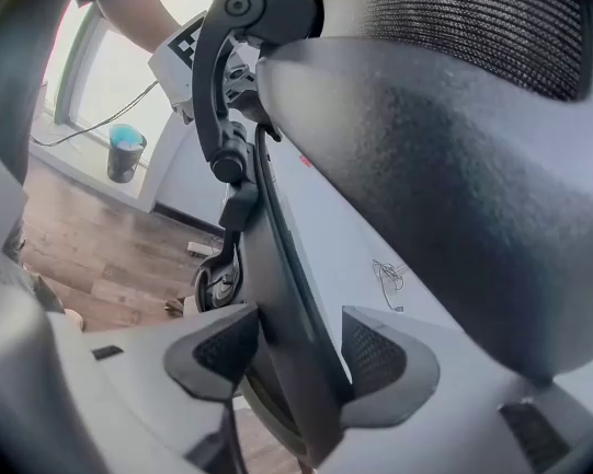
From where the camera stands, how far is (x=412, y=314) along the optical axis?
484mm

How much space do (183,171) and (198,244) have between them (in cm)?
47.5

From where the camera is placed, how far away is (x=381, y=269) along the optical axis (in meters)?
0.610

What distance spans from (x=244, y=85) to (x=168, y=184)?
0.955 meters

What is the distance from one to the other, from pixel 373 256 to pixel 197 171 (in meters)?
1.001

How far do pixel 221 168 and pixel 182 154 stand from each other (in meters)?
0.884

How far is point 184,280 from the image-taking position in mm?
870

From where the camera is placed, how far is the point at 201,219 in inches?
42.84

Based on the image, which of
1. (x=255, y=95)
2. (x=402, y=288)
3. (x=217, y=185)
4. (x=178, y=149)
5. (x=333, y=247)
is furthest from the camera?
(x=217, y=185)

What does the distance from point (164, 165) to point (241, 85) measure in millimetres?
852

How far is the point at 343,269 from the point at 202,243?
3.383ft

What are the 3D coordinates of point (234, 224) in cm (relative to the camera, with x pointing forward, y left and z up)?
(14.0, 5.5, 1.0)

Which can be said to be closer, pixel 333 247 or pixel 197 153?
pixel 333 247

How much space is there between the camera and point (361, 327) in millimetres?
83

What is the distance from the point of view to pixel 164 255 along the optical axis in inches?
33.73

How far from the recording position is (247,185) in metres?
0.127

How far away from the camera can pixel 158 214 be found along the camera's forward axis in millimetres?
941

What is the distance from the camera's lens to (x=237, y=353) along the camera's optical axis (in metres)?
0.087

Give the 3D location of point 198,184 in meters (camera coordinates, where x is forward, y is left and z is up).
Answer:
(0.877, 0.579, 0.306)

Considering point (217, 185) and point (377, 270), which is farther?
point (217, 185)

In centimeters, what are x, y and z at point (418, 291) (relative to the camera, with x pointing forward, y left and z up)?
(50.9, -44.4, -20.6)

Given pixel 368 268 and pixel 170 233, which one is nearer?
pixel 368 268

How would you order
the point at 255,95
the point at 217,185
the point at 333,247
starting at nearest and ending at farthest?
the point at 255,95
the point at 333,247
the point at 217,185
